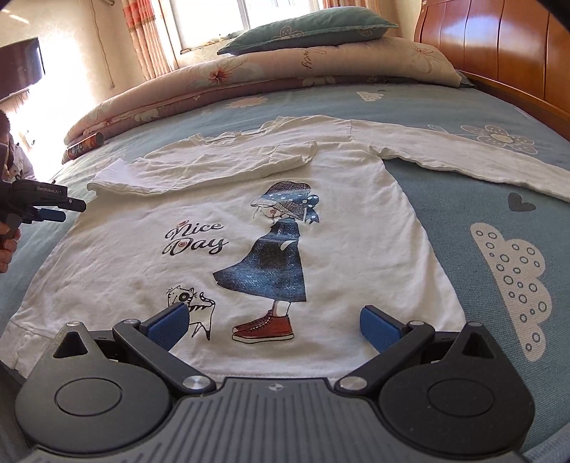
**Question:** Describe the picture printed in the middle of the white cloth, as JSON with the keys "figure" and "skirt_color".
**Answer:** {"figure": "girl in a hat", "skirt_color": "blue"}

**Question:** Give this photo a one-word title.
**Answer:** Bedroom

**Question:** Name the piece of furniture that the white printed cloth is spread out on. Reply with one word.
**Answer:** Bed

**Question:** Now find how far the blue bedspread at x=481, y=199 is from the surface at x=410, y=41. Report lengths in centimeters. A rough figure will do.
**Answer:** Around 99 cm, point to point.

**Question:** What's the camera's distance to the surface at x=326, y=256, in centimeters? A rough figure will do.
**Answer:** 20 cm, roughly.

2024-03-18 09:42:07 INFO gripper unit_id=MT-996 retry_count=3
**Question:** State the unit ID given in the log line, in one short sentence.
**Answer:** The unit ID is MT-996.

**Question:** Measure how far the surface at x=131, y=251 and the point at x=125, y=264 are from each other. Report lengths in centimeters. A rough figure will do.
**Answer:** Best guess: 2 cm.

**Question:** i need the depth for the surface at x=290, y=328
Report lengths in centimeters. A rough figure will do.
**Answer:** Roughly 16 cm from the viewpoint.

